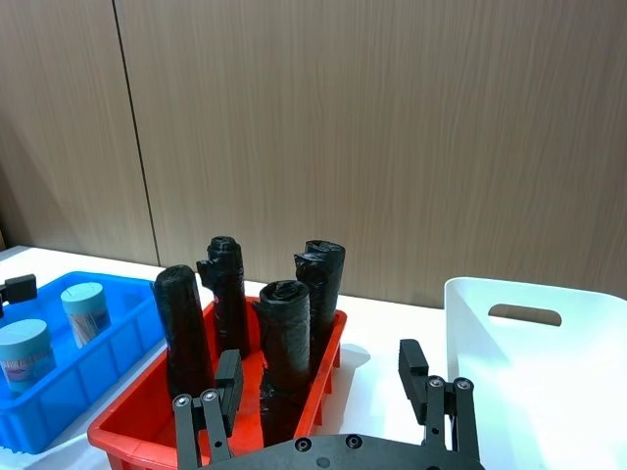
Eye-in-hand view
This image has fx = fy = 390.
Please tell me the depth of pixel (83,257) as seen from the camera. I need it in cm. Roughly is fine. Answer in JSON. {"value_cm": 81}
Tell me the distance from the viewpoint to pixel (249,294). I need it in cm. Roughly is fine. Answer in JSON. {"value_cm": 67}
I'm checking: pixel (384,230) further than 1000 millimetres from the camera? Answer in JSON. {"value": false}
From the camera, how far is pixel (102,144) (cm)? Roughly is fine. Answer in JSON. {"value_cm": 70}
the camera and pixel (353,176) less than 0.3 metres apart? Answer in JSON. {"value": false}
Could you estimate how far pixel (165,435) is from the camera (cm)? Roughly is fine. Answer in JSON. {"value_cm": 40}
